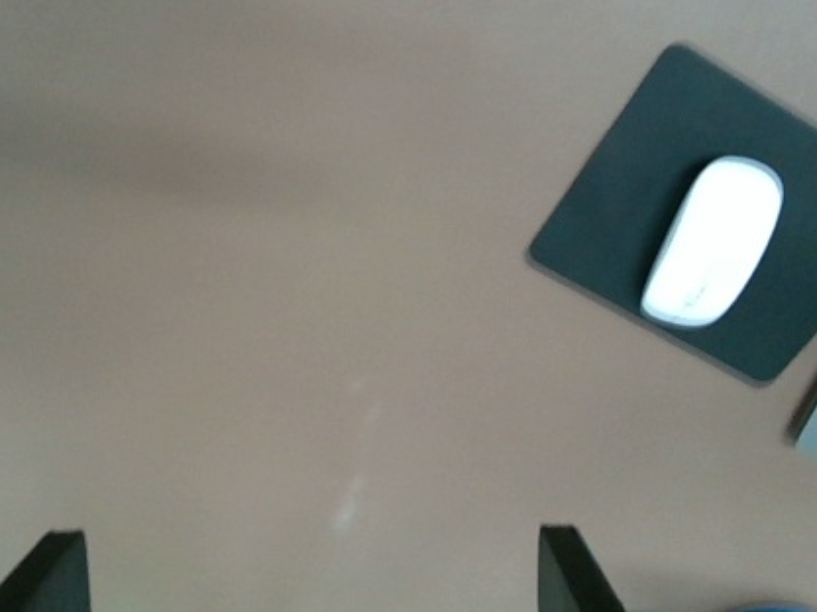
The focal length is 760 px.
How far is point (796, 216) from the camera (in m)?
0.480
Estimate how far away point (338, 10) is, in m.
0.437
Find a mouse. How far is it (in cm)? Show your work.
Position in the image: (711, 240)
Edge pixels: (674, 325), (755, 162)
Apparent size = √((755 - 674)² + (325 - 162)²) = 182 px
Real size ≈ 11.3 cm
Depth = focal length × real size / apparent size = 760 × 11.3 / 182 = 47.2 cm
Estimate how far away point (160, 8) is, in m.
0.439
